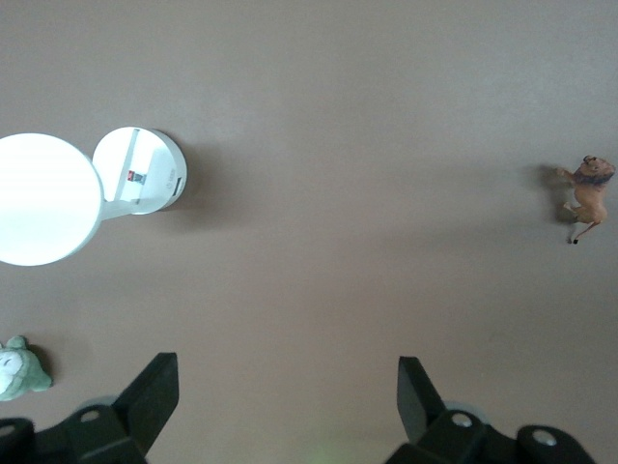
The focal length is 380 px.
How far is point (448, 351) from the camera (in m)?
0.581
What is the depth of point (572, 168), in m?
0.512
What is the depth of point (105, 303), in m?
0.589
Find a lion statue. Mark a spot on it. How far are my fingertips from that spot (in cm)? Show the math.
Where the fingertips would meet: pixel (288, 377), depth ≈ 16.4 cm
Lion statue: pixel (589, 181), depth ≈ 45.7 cm
Forward = object depth - fingertip depth = 45.7 - 16.4 = 29.3 cm
Right of the fingertips ≈ 35.2 cm
Down from the fingertips ≈ -13.0 cm
Total distance = sqrt(forward^2 + right^2 + down^2) = sqrt(29.3^2 + 35.2^2 + (-13.0)^2) = 47.6 cm
